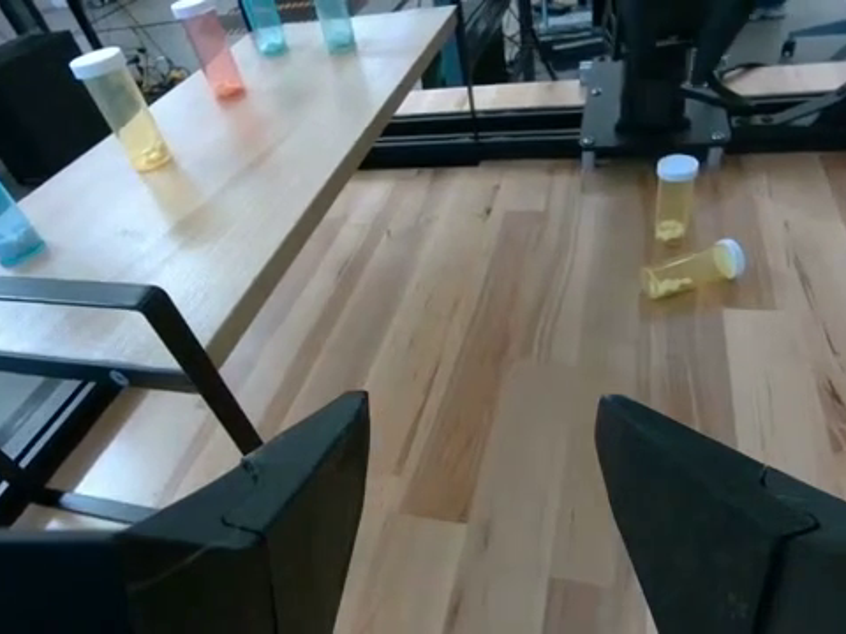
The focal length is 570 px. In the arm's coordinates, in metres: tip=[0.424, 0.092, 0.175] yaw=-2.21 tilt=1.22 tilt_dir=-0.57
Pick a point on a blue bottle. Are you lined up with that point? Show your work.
Blue bottle: pixel (335, 29)
Where the gripper would land if it went straight down: below the picture
Error right in the picture ~ -0.093 m
Error up in the picture ~ 0.387 m
Picture right, in the arm's axes = (cos(yaw), sin(yaw)) = (cos(-2.21), sin(-2.21)) = (-0.597, -0.803)
Picture up, in the arm's axes = (-sin(yaw), cos(yaw)) = (0.803, -0.597)
Move = error right * picture right + error up * picture up = -0.093 * (-0.597, -0.803) + 0.387 * (0.803, -0.597) = (0.366, -0.156) m
Target = tip + move = (0.424, 0.092) + (0.366, -0.156) = (0.790, -0.064) m
Length of the move = sqrt(0.366**2 + (-0.156)**2) = 0.398 m
Lined up (within 0.02 m)? 0.398 >= 0.02, so no
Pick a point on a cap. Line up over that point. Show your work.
Cap: pixel (104, 60)
Where the gripper would land if it went straight down: below the picture
Error right in the picture ~ -0.182 m
Error up in the picture ~ 0.236 m
Picture right, in the arm's axes = (cos(yaw), sin(yaw)) = (cos(-2.21), sin(-2.21)) = (-0.597, -0.803)
Picture up, in the arm's axes = (-sin(yaw), cos(yaw)) = (0.803, -0.597)
Move = error right * picture right + error up * picture up = -0.182 * (-0.597, -0.803) + 0.236 * (0.803, -0.597) = (0.298, 0.005) m
Target = tip + move = (0.424, 0.092) + (0.298, 0.005) = (0.722, 0.097) m
Length of the move = sqrt(0.298**2 + 0.005**2) = 0.298 m
Lined up before moving (within 0.02 m)? 0.298 >= 0.02, so no
